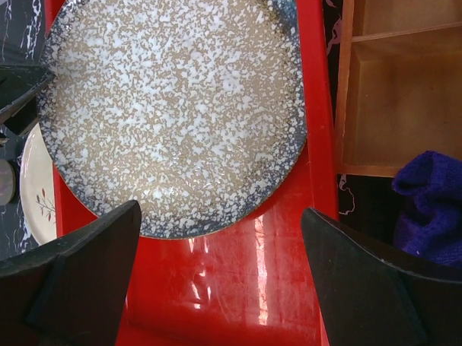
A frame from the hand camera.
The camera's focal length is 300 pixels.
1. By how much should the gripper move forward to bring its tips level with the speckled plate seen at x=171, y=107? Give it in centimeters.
15.1
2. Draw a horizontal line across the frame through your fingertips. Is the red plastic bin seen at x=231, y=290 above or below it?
Below.
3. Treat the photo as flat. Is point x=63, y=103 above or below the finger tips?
Above.
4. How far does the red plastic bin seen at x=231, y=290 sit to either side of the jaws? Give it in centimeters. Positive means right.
+1.1
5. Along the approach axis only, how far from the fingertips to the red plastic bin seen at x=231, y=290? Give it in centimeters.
2.1
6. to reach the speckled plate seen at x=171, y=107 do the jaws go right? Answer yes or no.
No.
